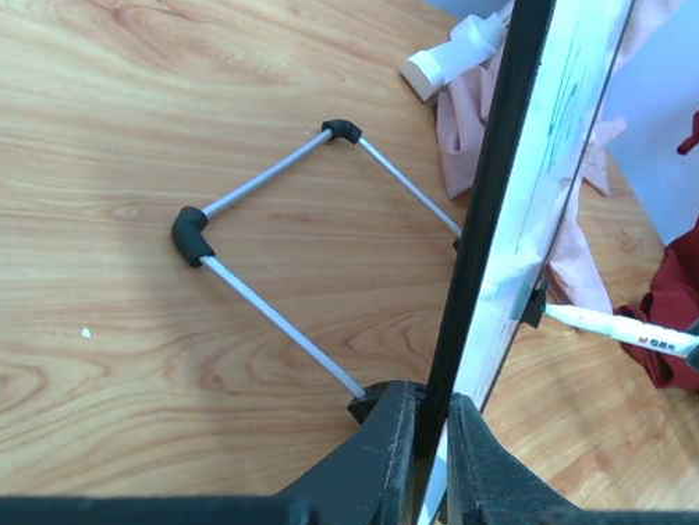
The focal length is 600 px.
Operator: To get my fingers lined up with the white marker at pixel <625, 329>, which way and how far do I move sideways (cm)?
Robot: Something like 7.9 cm to the right.
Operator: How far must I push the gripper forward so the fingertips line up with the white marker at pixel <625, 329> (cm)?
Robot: Estimated 7.9 cm.
